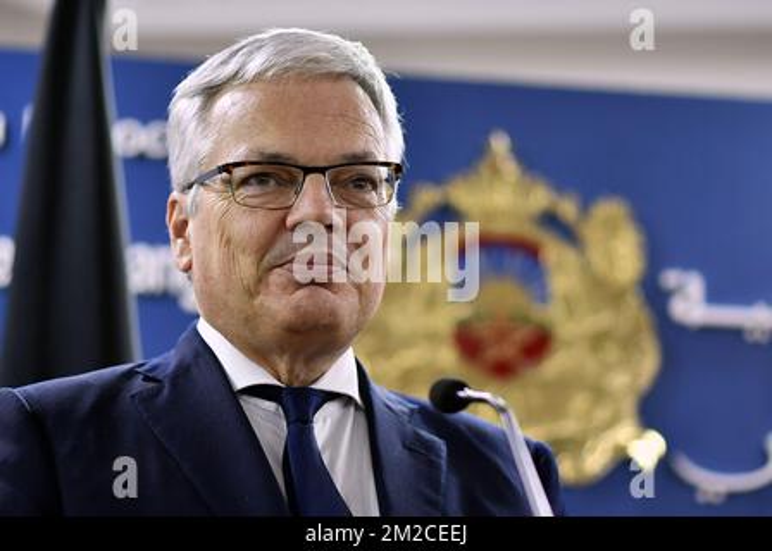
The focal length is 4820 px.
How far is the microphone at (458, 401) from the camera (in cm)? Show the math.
Opposite edges: (432, 383), (554, 515)
Actual size parallel to the image plane ≈ 10.8 cm
Size in the image = sqrt((554 - 432)^2 + (515 - 383)^2) = 180 px
Distance = focal length * actual size / size in the image = 4820 * 10.8 / 180 = 289.2 cm
